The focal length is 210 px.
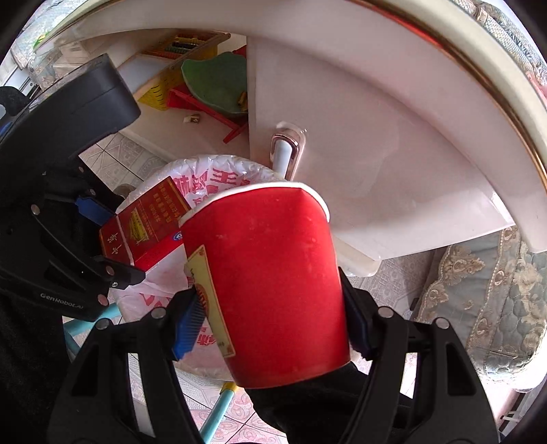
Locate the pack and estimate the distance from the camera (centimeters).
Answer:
(147, 222), 14.5 centimeters

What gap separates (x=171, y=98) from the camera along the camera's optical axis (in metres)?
0.330

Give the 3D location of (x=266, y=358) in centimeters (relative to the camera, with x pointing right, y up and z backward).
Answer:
(-0.3, -5.0, -6.3)

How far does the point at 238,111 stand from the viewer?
396 mm

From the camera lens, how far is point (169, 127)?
40.1cm

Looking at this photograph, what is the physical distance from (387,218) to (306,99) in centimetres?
15.7

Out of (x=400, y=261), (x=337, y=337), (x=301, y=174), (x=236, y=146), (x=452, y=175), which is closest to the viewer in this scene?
(x=337, y=337)

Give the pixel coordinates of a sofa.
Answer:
[496, 290]

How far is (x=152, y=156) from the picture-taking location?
489 millimetres

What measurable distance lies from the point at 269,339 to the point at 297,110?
15.8 cm

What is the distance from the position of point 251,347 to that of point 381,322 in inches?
1.96

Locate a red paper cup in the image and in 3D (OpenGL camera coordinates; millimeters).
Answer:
[274, 273], at (0, -20, -76)

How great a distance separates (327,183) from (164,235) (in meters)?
0.169

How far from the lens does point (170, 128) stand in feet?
1.313

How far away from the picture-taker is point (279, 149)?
0.191 m

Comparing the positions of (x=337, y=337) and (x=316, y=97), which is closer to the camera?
(x=337, y=337)

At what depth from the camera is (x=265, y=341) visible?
66 mm

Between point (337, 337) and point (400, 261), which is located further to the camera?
point (400, 261)

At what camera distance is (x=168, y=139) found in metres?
0.394

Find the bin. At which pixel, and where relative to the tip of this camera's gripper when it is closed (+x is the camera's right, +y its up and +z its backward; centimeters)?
[219,171], offset (-6.6, 9.3, -11.1)

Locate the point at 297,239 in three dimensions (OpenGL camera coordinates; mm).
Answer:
(9, -8, -85)
